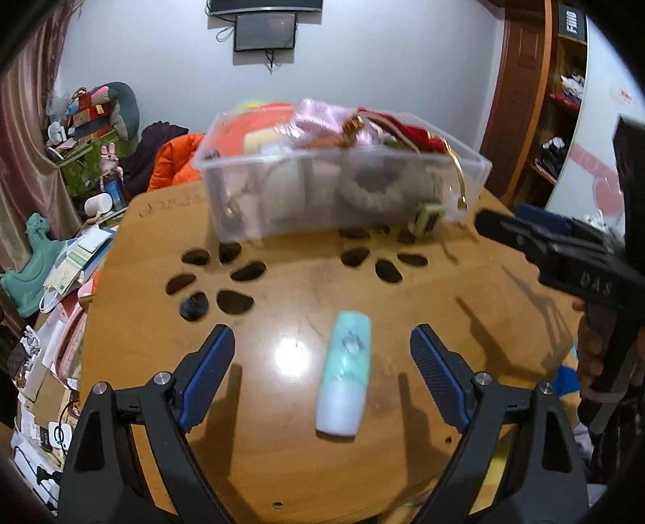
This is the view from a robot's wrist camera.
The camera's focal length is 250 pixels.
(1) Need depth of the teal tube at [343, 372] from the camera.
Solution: Around 5 inches.
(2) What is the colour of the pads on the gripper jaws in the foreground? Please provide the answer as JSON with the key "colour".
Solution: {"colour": "blue"}
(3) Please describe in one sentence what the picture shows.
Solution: A wide-angle view shows black gripper jaws with blue pads reaching over a wooden table that holds a tube and a clear plastic bin of assorted items, in a cluttered room.
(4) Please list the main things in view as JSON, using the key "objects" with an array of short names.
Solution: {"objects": ["wooden table", "clear plastic bin", "teal and white tube", "gripper jaws", "hand-held gripper", "orange garment", "curtain", "shelving", "wooden door"]}
